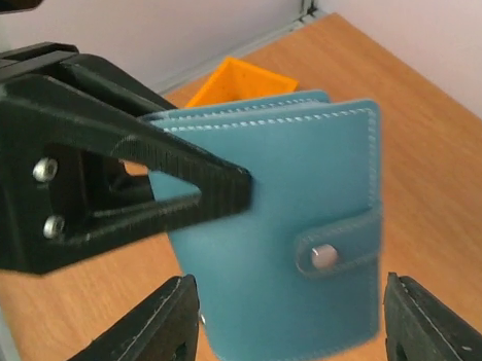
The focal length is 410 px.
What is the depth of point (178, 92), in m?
0.676
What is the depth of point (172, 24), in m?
0.667
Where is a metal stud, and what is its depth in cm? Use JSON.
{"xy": [324, 254], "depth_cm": 14.1}
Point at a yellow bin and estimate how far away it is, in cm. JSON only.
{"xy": [237, 79], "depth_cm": 62.7}
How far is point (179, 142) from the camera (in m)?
0.132
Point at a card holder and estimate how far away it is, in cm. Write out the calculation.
Position in the image: (285, 269)
Opposite edges: (173, 246), (381, 216)
Size in the image = √((381 − 173)² + (246 − 216)²) = 210 px
Physical size ≈ 7.7 cm
Distance = focal length × physical size ÷ size in the image = 410 × 7.7 ÷ 210 = 15.0 cm
